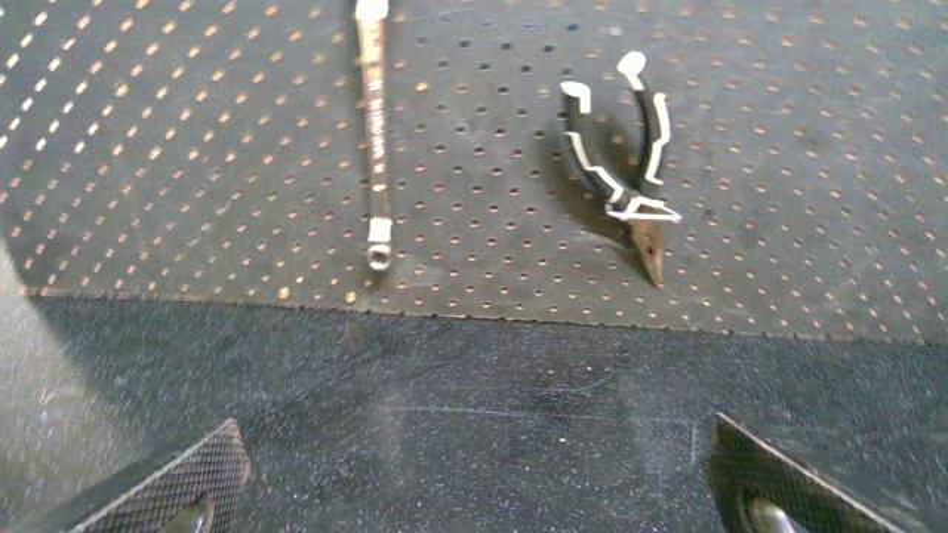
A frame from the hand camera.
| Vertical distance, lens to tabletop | 9.1 in |
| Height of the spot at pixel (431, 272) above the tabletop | 1.4 in |
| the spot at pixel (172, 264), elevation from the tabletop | 1.2 in |
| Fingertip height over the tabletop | 5.9 in |
